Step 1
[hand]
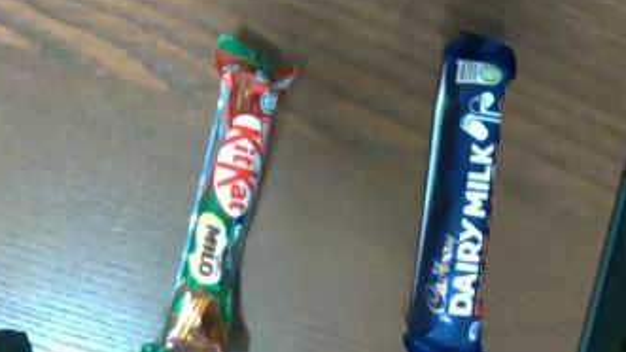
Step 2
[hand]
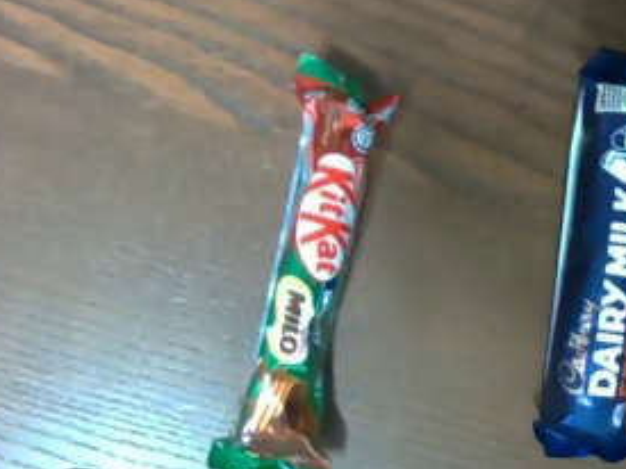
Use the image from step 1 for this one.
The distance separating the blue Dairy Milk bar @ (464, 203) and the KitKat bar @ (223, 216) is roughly 10.0 centimeters.
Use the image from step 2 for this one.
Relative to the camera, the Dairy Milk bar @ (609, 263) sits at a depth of 23.9 centimeters.
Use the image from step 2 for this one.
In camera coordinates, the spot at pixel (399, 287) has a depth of 26.7 centimeters.
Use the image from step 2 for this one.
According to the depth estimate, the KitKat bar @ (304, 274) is 23.7 centimeters from the camera.
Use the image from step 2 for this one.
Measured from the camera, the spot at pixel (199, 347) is 26.9 centimeters away.
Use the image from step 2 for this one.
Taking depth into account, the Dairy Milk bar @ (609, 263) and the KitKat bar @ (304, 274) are 10.3 centimeters apart.
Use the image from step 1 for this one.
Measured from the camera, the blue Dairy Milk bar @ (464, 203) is 26.0 centimeters away.
